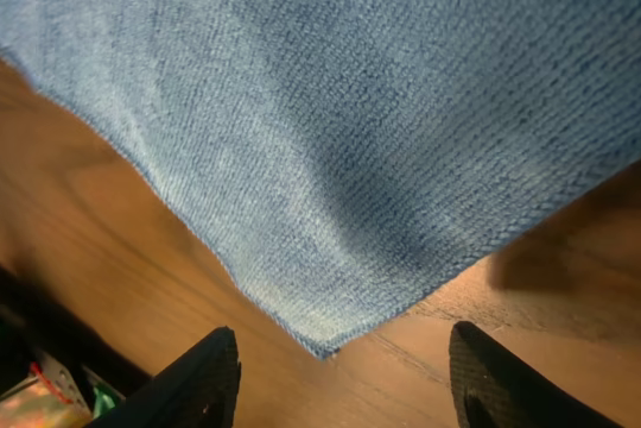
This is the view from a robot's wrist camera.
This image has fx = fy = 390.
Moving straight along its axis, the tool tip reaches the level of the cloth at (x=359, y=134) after 1.0 in.
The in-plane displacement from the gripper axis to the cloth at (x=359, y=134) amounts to 0.2 in right and 1.9 in up.
